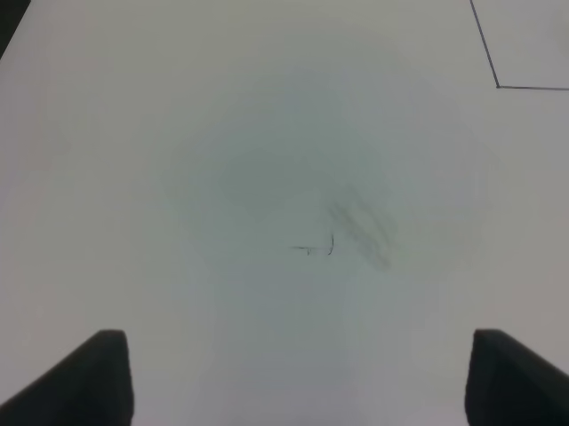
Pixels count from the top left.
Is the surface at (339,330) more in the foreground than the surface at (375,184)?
yes
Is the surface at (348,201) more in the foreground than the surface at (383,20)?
yes
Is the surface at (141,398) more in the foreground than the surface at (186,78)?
yes
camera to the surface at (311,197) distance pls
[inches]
16.4
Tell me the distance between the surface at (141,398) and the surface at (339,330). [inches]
5.1
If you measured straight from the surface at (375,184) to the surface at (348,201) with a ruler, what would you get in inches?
1.1
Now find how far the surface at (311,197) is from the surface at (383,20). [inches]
8.8
